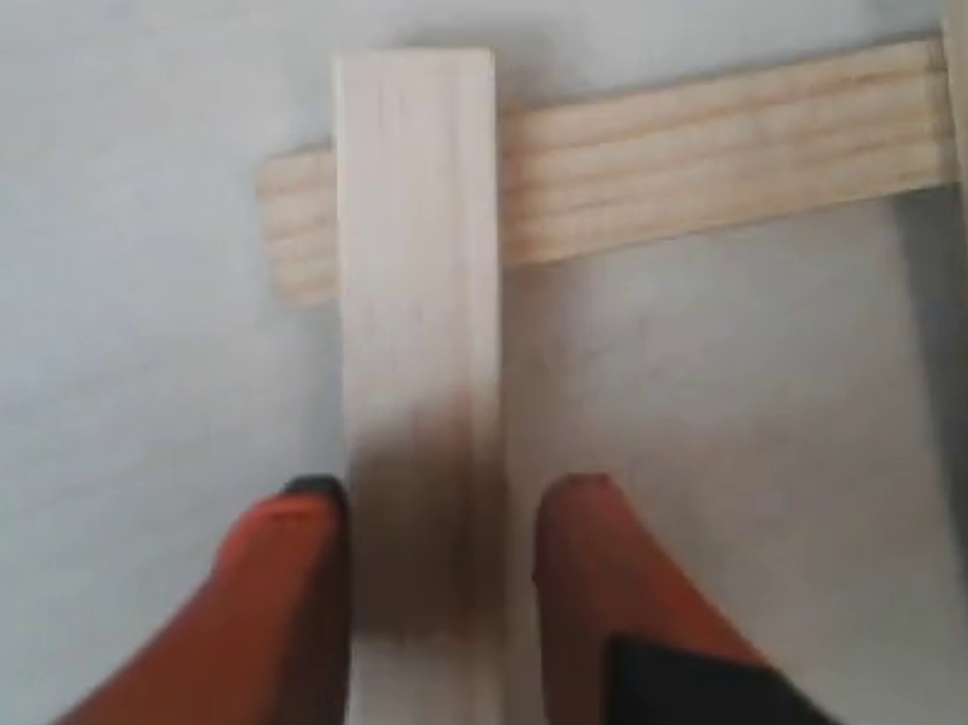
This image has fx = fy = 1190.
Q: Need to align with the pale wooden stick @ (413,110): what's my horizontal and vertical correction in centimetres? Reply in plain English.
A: Slide 0.4 cm to the left and 4.3 cm up.
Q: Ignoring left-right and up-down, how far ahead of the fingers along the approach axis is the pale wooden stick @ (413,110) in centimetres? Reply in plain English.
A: About 1.6 cm, forward only.
